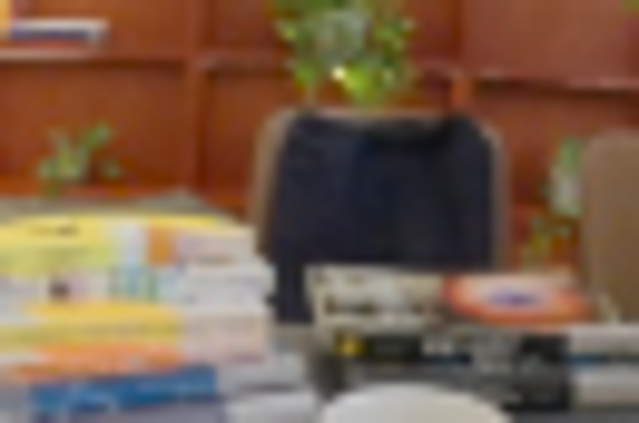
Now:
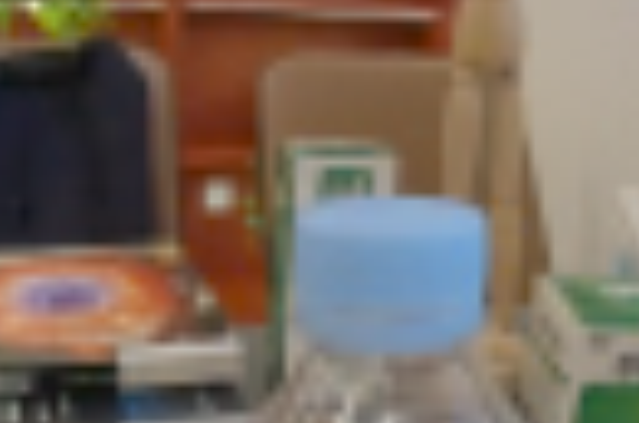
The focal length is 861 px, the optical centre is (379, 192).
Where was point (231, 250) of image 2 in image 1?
hidden
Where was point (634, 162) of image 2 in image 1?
out of view
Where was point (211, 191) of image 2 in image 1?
hidden
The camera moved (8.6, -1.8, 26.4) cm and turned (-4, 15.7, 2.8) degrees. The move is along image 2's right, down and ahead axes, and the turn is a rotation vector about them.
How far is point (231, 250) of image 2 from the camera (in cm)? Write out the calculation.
Same point in image 1: hidden, so can't triangulate
Depth by eye ≈ 252.5 cm
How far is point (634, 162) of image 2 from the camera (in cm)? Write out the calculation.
Same point in image 1: out of view, so can't triangulate
Depth by eye ≈ 114.1 cm
